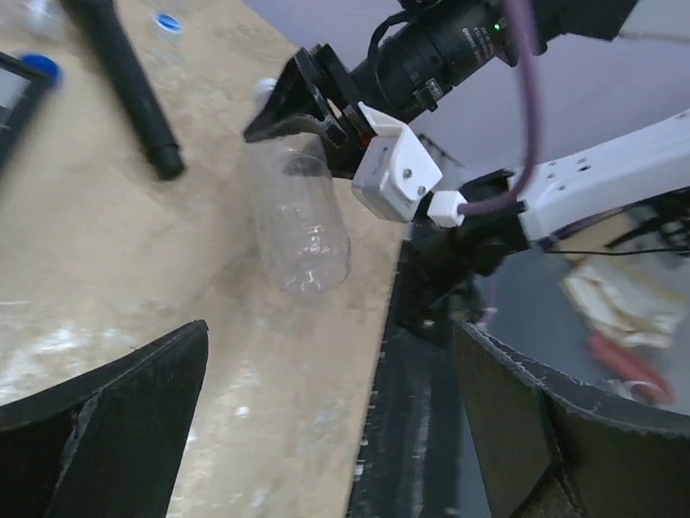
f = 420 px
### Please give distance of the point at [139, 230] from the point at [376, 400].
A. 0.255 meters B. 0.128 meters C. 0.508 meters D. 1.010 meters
A. 0.255 meters

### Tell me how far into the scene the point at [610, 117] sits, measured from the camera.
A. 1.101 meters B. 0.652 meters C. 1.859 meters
B. 0.652 meters

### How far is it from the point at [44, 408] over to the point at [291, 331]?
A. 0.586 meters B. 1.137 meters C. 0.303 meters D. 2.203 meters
C. 0.303 meters

